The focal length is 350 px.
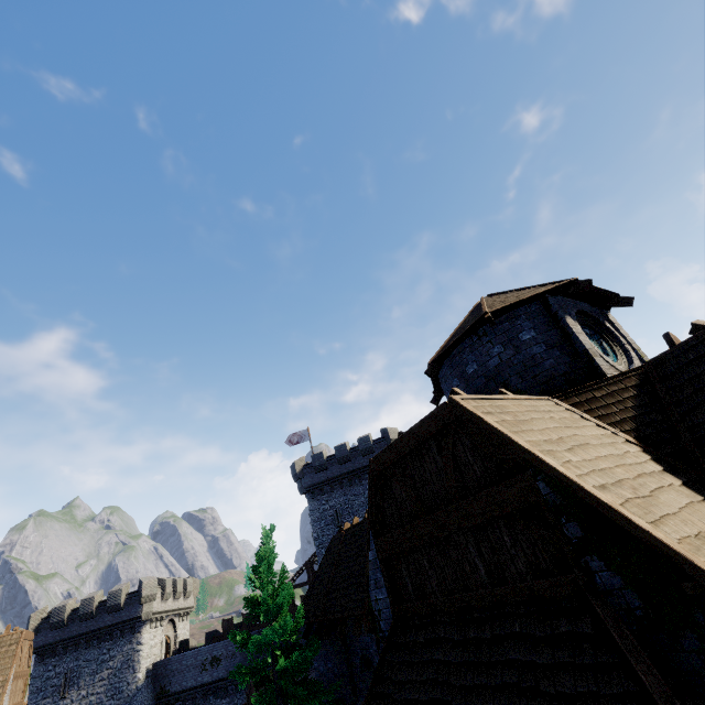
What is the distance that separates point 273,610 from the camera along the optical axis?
527 inches

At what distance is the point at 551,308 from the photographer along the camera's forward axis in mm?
9227

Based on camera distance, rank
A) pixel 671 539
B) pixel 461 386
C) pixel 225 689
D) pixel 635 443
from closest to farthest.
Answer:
pixel 671 539
pixel 635 443
pixel 461 386
pixel 225 689

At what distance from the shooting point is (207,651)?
3231cm

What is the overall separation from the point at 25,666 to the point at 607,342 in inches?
1255

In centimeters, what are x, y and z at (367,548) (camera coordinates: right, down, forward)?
(34, 451, 813)

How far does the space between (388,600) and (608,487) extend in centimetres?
514

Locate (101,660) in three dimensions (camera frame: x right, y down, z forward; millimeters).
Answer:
(-22617, 27786, 31812)

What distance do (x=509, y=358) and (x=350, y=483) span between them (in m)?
28.5

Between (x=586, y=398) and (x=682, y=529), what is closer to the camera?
(x=682, y=529)

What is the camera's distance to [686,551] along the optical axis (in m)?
3.58

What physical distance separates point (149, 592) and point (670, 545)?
4342cm

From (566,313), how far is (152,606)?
141 feet

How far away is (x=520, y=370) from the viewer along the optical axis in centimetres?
900

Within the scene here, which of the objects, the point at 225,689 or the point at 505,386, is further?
the point at 225,689

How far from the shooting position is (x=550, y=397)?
792cm

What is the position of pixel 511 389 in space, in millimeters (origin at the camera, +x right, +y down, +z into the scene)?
(4071, 944, 9016)

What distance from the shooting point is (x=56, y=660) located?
31.9 meters

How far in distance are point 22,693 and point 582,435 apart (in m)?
30.3

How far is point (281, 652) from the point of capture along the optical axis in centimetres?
1448

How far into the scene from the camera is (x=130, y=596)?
33875mm

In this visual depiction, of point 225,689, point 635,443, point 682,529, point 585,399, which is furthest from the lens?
point 225,689

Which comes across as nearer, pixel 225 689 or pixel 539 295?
pixel 539 295
